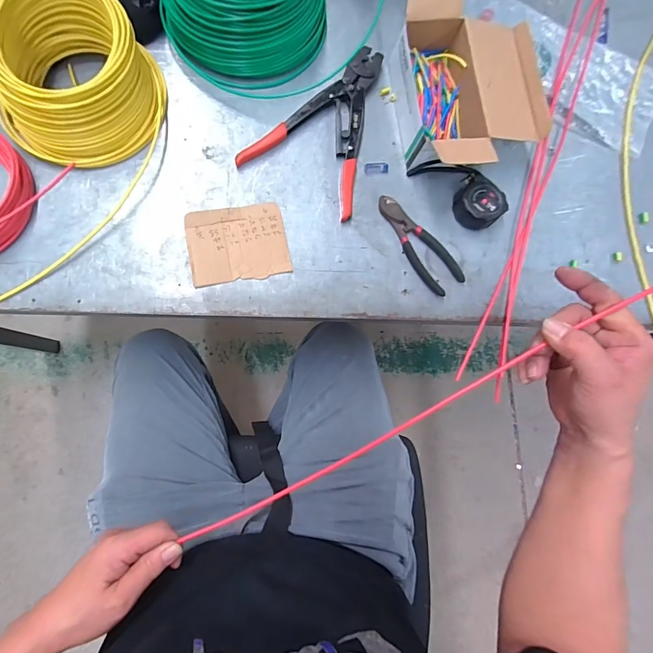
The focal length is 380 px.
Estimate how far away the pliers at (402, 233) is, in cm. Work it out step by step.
Edges: (387, 195), (457, 281)
Actual size parallel to the image plane ≈ 15.5 cm
Size in the image = √((457 - 387)² + (281 - 195)²) = 111 px
Distance = focal length × actual size / size in the image = 380 × 15.5 / 111 = 53.1 cm
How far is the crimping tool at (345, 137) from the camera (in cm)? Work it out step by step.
Edges: (238, 168), (382, 55)
Actual size parallel to the image plane ≈ 26.6 cm
Size in the image = √((382 - 238)² + (168 - 55)²) = 183 px
Distance = focal length × actual size / size in the image = 380 × 26.6 / 183 = 55.2 cm
